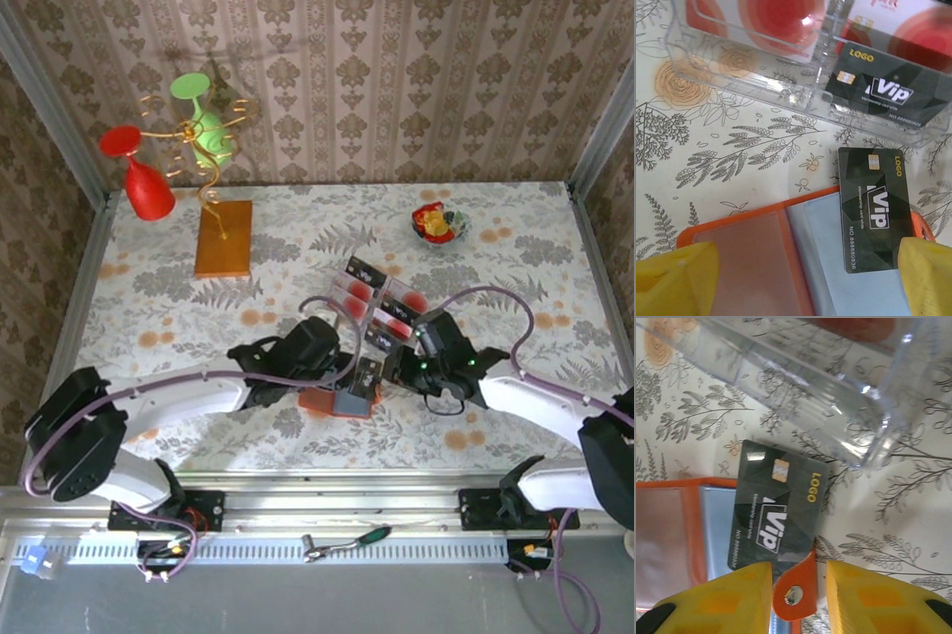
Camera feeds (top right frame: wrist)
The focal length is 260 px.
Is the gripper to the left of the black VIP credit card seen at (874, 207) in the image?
Yes.
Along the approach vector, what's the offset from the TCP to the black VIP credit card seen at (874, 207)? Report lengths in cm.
8 centimetres more.
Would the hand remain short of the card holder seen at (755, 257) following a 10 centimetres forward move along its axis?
No.
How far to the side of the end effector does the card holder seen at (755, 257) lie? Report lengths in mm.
For the card holder seen at (755, 257): 33 millimetres to the left.
